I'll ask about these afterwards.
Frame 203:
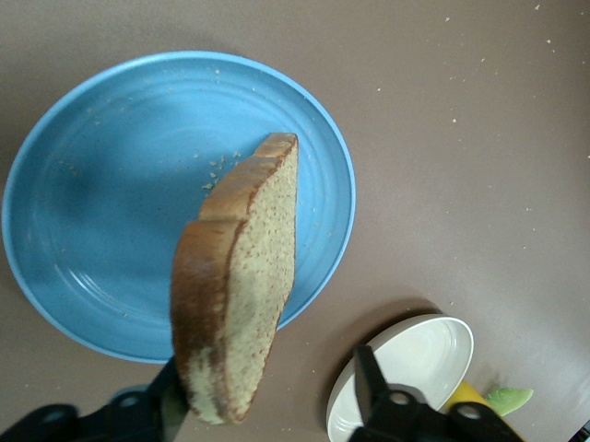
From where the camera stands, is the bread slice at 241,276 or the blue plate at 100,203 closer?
the bread slice

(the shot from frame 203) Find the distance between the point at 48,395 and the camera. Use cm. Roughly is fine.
24 centimeters

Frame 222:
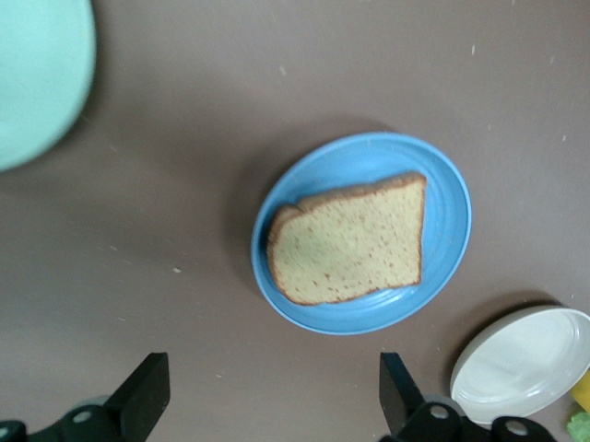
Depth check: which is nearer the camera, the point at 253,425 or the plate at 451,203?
the plate at 451,203

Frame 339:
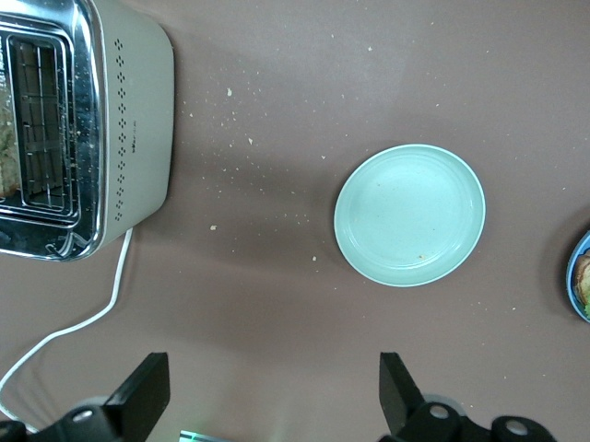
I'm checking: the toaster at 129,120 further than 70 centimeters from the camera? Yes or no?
no

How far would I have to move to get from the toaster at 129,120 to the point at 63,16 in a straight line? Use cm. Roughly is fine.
9 centimeters

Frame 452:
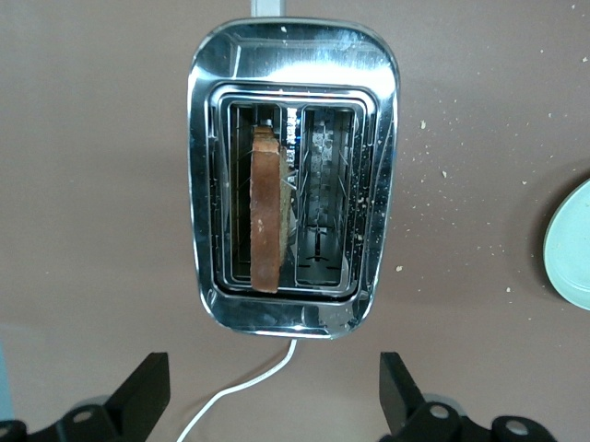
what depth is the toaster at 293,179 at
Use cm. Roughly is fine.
26 centimeters

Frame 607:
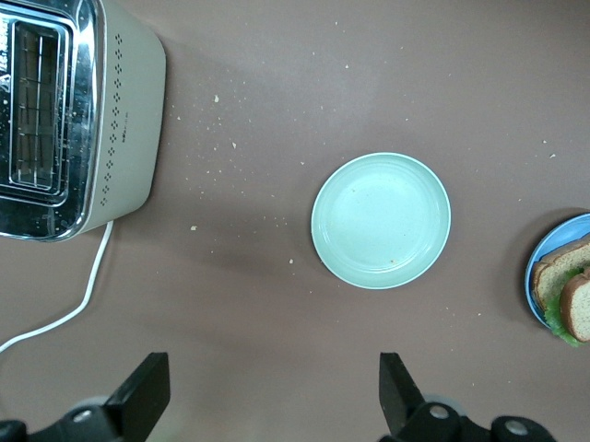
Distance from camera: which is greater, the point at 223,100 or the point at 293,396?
the point at 293,396

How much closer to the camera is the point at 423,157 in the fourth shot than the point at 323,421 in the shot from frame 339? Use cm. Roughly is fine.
19 centimeters

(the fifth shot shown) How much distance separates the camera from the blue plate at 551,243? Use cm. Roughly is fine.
53 centimeters

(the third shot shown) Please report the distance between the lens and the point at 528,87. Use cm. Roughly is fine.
44 centimeters

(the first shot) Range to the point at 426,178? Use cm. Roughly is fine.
30 centimeters

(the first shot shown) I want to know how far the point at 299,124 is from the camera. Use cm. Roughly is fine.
22 centimeters

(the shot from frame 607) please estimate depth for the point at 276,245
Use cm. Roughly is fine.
53 centimeters

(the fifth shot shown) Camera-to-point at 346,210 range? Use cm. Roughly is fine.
52 centimeters

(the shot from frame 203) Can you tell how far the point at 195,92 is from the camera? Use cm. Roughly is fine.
19 centimeters

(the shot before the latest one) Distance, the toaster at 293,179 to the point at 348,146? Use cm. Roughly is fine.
5 centimeters

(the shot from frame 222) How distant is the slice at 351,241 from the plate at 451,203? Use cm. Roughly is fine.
10 centimeters

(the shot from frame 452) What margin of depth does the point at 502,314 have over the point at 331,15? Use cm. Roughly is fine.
10 centimeters

